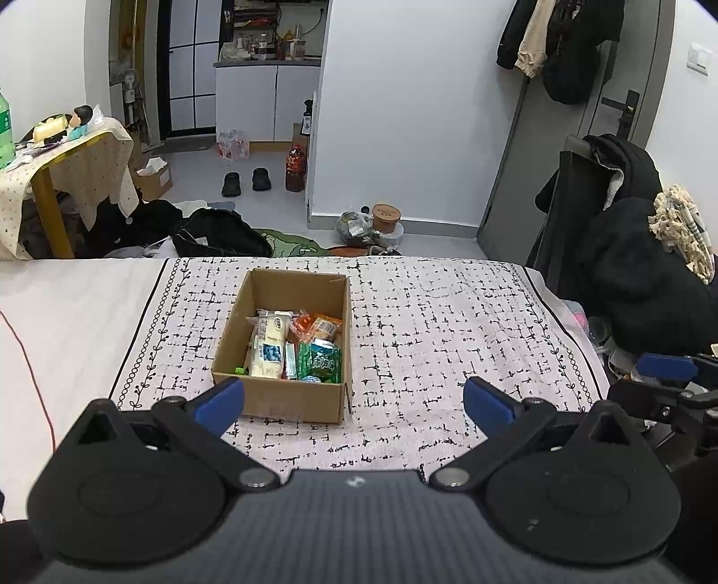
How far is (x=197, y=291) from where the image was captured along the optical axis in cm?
57.7

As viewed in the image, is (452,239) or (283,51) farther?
(283,51)

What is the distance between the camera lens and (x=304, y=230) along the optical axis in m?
1.616

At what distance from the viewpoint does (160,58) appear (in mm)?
2038

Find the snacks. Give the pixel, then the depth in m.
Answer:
(321,361), 0.418 m

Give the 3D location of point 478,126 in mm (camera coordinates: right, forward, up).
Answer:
(583, 1354, 824)

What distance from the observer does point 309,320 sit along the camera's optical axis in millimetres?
518

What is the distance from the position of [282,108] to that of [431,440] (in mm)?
2565

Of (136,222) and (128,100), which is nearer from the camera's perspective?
(136,222)

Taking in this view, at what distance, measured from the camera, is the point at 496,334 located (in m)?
0.542

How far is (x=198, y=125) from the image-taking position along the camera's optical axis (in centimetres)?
260.5

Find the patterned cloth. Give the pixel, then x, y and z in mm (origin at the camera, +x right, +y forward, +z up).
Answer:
[449,324], at (167, 577, -42)

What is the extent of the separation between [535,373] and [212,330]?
54.8 cm

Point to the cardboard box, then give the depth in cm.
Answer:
(287, 395), 36.1 cm

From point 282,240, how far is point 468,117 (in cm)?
105.8

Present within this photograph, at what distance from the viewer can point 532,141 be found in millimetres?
1223

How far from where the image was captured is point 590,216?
22.79 inches

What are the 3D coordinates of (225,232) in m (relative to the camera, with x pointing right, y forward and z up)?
(-0.501, 1.210, 0.265)

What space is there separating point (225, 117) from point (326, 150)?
1.414m

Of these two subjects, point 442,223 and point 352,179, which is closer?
point 352,179
